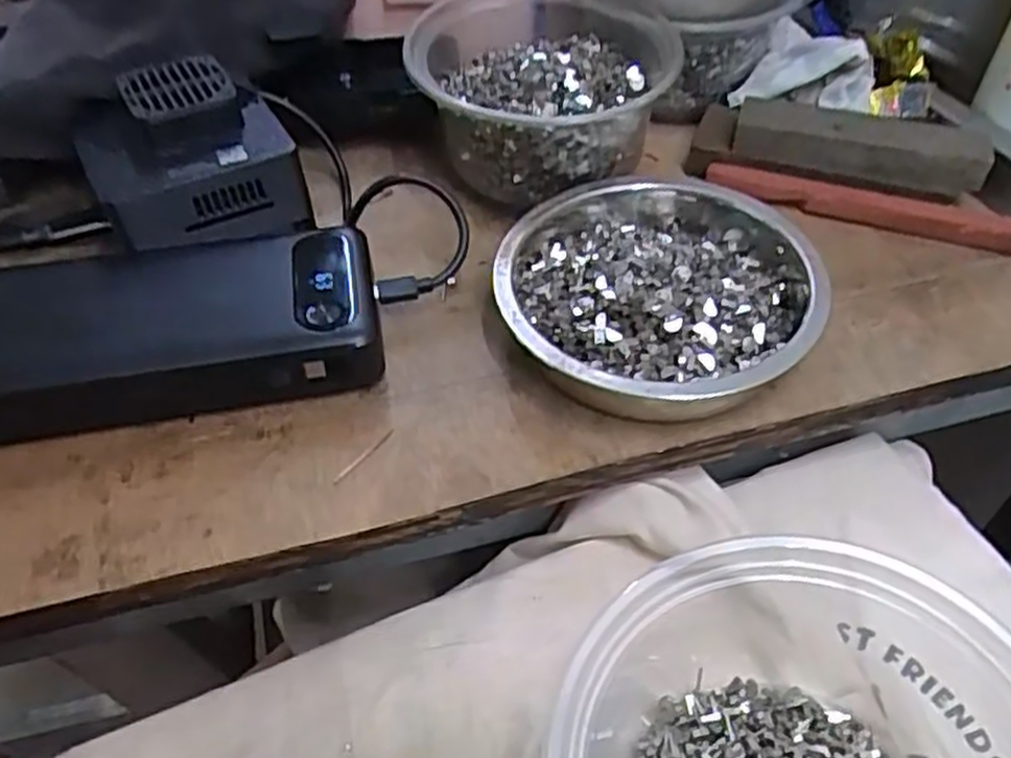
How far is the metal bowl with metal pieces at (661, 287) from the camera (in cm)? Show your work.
Endpoints: (493, 300), (831, 300)
Actual size ≈ 13.1 cm
Size in the image = 831 − 493 = 338 px
Focal length ≈ 820 px
Depth = focal length × actual size ÷ size in the image = 820 × 13.1 ÷ 338 = 31.8 cm
